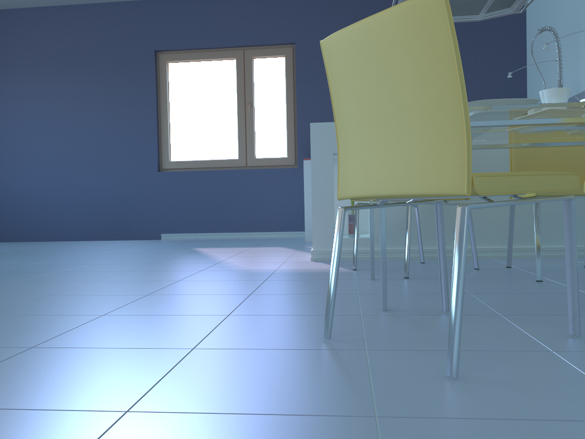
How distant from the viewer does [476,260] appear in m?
2.39

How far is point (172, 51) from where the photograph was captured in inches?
209

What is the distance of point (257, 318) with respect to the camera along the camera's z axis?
1.45m

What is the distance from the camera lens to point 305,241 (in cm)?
456

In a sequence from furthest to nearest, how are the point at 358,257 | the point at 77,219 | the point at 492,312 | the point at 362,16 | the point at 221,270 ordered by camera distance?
the point at 77,219 > the point at 362,16 > the point at 358,257 > the point at 221,270 > the point at 492,312

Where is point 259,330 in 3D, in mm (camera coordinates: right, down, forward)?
(-85, 286, 1304)

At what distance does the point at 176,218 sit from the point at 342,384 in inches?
181

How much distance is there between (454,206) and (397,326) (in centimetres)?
171

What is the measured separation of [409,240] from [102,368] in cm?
145

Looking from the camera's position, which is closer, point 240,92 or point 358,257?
point 358,257

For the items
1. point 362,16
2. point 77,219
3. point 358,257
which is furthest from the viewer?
point 77,219

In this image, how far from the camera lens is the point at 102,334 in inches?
51.4

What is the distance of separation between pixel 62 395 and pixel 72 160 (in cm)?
501

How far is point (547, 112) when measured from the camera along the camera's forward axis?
1.49 meters

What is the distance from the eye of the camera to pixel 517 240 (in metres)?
2.84

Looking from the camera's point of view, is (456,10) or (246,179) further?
(246,179)

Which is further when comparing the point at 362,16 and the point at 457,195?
the point at 362,16

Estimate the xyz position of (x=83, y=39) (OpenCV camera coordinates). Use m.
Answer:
(-2.20, -1.90, 5.35)

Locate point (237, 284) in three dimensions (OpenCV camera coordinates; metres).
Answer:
(-0.23, 0.27, 2.10)

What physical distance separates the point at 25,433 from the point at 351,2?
508 cm

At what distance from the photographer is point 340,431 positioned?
711 millimetres

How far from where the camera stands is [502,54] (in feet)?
16.1

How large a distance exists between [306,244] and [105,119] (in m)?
2.71
